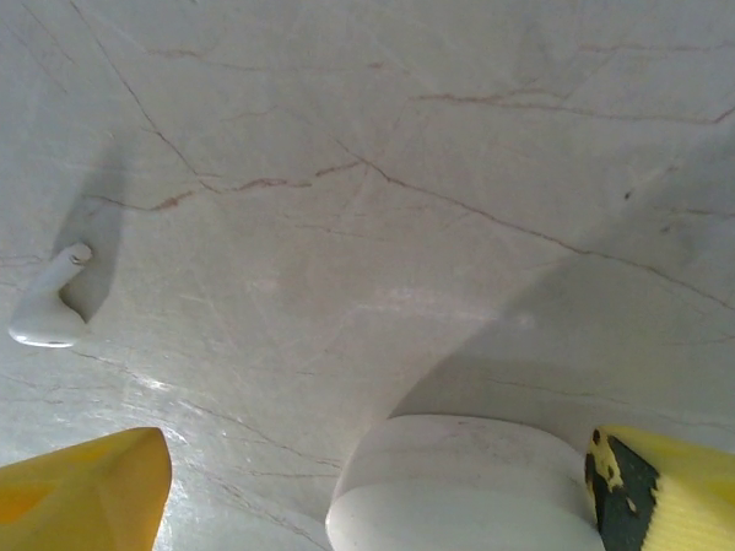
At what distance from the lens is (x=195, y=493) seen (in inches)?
6.01

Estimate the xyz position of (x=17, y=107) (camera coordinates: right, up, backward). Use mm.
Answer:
(-78, 38, -106)

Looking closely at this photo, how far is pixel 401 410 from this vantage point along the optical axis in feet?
0.386

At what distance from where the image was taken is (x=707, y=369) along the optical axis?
0.095m

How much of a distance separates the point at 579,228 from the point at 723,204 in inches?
0.90

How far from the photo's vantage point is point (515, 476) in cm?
9.5

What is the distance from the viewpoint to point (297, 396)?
12.4cm

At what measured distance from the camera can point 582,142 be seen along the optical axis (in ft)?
0.270

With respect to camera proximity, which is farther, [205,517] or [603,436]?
[205,517]

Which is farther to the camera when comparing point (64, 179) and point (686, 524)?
point (64, 179)

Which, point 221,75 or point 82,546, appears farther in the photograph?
point 221,75

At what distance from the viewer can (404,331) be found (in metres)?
0.108

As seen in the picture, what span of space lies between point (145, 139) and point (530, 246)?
3.26 inches

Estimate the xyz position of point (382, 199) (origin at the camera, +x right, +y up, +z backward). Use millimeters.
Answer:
(3, 15, -95)

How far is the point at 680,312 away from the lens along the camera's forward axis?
3.58 inches

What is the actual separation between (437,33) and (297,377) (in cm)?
8.3

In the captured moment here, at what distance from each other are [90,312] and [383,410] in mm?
82
